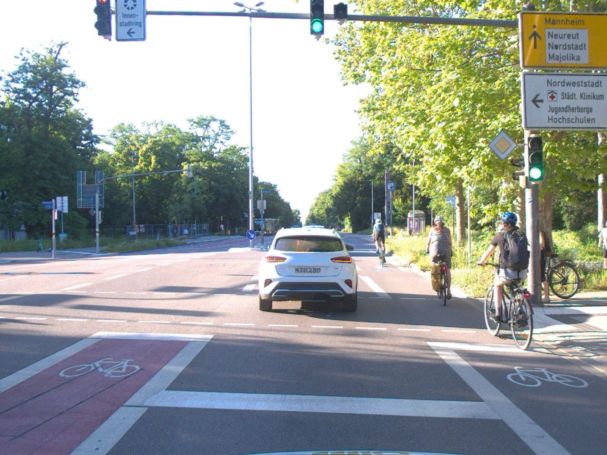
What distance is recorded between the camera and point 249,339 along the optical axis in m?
8.58

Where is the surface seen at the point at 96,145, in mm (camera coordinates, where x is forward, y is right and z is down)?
(69977, -23309, -8779)

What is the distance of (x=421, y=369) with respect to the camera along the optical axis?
6.84m

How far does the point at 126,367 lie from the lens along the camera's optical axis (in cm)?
684

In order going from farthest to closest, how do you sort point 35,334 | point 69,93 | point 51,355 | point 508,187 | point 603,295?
1. point 69,93
2. point 508,187
3. point 603,295
4. point 35,334
5. point 51,355

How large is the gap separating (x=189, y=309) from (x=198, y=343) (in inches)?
132

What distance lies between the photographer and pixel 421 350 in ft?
25.3

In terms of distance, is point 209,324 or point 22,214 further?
point 22,214

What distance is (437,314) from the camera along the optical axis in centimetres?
1110

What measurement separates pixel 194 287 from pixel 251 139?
23200mm

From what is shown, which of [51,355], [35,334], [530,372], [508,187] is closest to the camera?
[530,372]

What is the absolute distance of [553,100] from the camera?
1151 centimetres

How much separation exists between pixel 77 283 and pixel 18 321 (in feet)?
22.4

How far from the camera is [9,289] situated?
15.9 meters

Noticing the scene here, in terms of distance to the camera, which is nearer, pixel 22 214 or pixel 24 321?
pixel 24 321

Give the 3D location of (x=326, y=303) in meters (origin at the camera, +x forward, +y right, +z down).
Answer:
(10.55, 0.40, 1.24)

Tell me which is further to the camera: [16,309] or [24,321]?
[16,309]

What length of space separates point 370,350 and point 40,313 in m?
6.35

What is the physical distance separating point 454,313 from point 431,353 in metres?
3.74

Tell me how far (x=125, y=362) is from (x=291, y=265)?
3847mm

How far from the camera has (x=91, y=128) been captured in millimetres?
70473

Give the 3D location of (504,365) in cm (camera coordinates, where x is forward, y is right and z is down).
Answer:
(697, 231, 152)

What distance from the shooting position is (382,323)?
9.96 meters
